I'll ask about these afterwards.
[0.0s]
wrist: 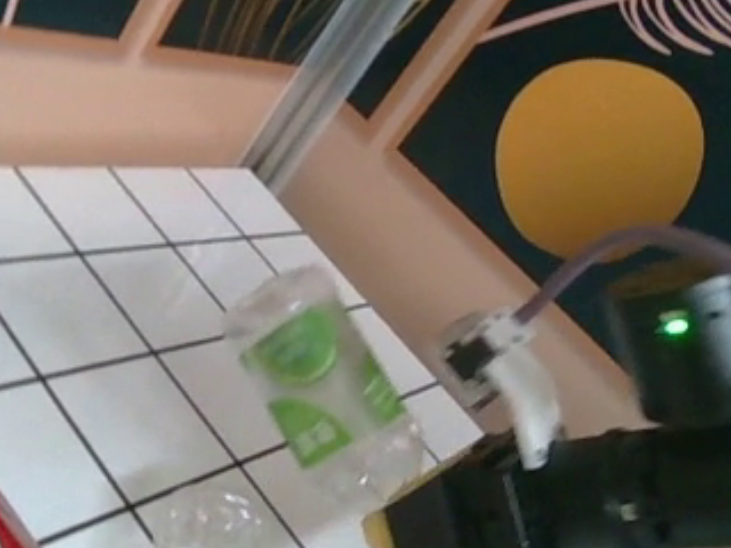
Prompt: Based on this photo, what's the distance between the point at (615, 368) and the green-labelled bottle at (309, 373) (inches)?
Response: 17.2 inches

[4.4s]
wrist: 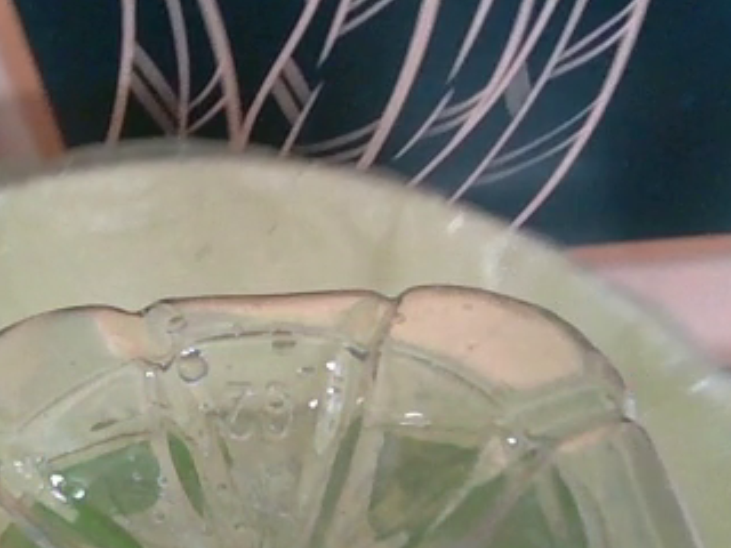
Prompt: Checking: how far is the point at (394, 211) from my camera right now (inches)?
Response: 8.3 inches

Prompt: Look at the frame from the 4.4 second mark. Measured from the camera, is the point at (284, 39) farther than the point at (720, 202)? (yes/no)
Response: No

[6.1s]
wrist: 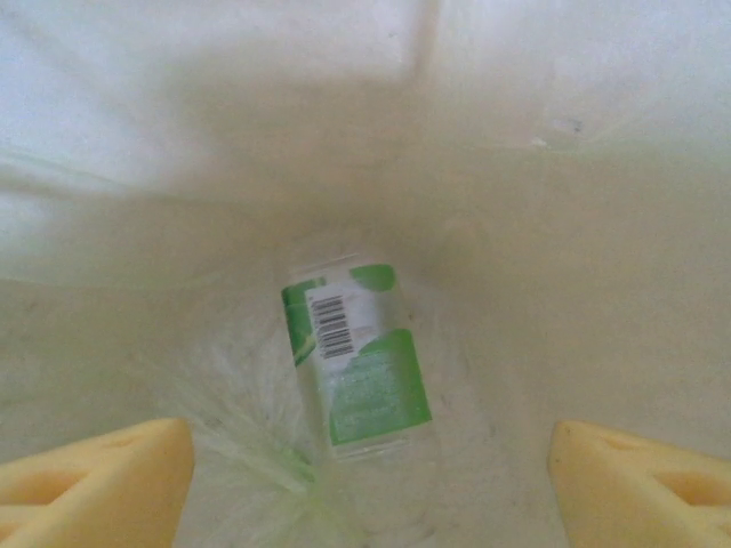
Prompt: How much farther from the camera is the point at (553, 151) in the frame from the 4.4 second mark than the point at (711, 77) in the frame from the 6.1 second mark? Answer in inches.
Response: 4.2 inches

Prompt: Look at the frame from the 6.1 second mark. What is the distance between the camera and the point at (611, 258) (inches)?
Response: 10.4 inches

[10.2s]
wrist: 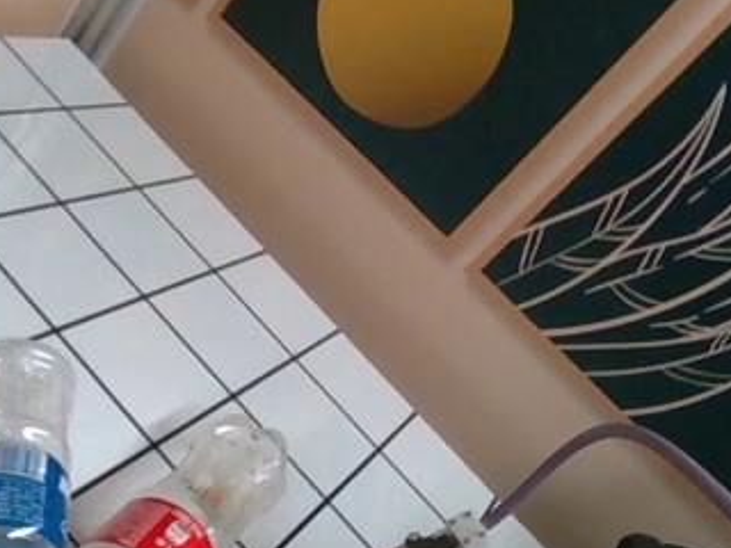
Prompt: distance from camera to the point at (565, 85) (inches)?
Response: 30.6 inches

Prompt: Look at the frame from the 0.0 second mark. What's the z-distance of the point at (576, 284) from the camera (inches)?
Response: 32.9 inches

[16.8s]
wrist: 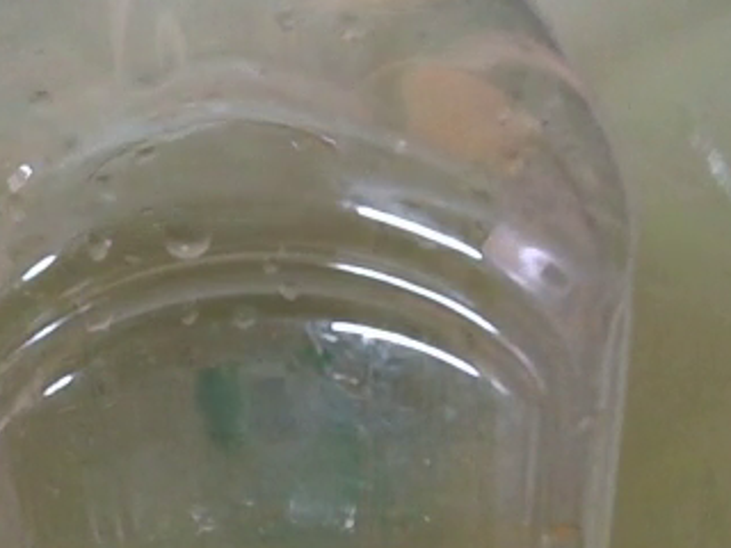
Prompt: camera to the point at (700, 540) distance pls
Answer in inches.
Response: 8.1 inches

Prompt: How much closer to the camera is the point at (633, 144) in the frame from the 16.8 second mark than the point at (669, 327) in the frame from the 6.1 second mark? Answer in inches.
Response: 2.6 inches

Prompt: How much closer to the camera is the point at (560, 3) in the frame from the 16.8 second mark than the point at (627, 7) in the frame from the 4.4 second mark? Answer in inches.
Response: 5.7 inches

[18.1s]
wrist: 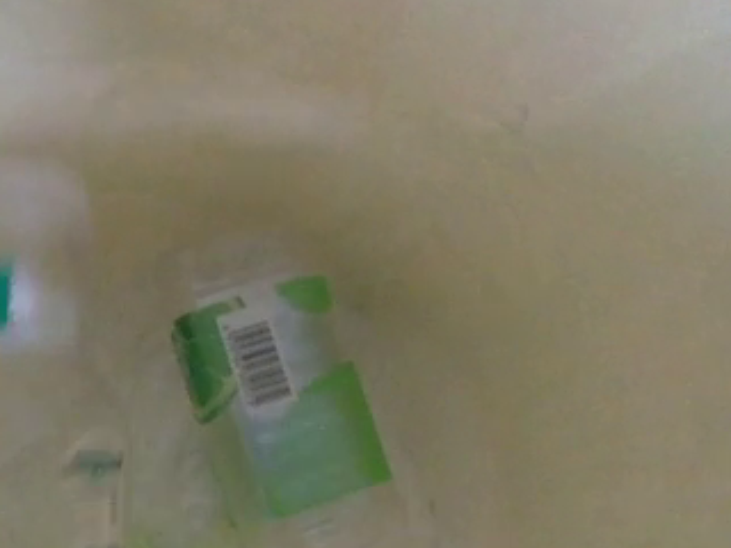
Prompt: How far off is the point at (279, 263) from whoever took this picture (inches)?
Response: 12.0 inches

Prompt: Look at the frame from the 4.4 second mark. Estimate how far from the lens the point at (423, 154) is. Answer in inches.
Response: 14.9 inches

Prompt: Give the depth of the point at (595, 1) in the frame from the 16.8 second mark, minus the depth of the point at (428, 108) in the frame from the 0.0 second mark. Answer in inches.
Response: -27.9 inches

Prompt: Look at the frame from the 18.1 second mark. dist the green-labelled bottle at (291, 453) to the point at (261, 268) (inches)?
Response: 2.5 inches

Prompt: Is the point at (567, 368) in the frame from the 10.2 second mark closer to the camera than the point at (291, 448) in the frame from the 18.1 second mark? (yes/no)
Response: No

